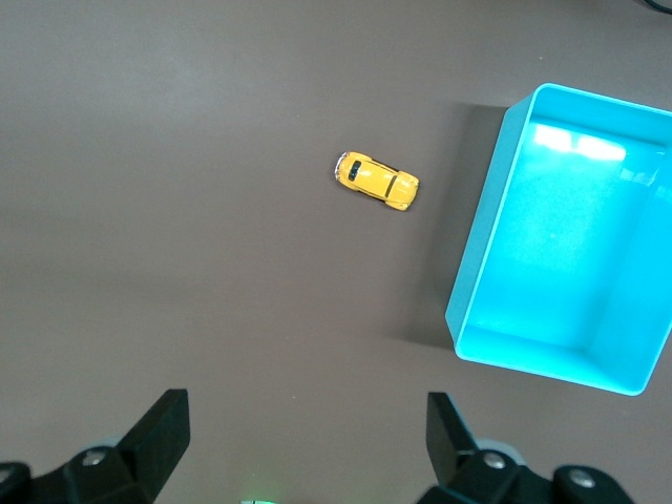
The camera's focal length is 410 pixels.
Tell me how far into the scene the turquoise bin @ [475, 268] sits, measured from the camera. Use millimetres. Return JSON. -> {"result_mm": 438}
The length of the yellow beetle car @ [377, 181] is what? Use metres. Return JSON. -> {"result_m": 0.110}
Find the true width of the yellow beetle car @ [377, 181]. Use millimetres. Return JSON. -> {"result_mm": 44}
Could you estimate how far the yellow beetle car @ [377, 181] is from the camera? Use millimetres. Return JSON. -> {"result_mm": 515}
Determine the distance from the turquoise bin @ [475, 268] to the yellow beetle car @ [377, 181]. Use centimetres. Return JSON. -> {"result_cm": 16.5}
